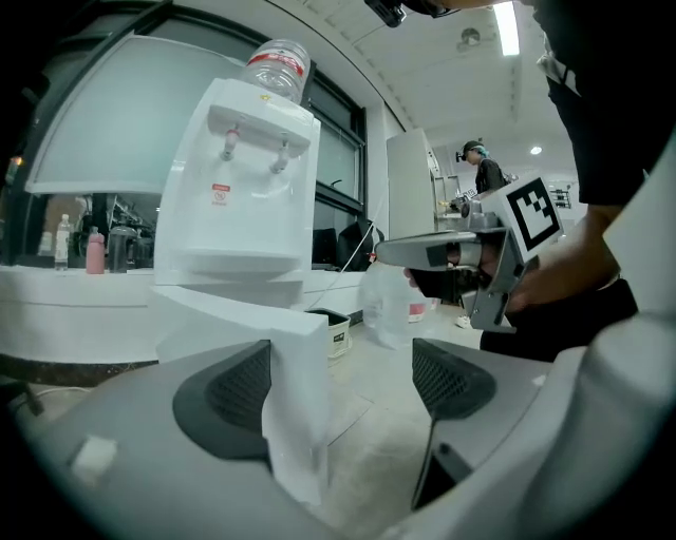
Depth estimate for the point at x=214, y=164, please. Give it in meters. ~0.225 m.
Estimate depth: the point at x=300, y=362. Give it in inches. ~3.2 in.
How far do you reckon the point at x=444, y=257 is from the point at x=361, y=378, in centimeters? ~58.7 cm.
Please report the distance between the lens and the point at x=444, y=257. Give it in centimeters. ~12.9 cm.
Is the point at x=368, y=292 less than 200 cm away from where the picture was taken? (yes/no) Yes.
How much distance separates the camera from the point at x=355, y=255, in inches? ~45.3 in.
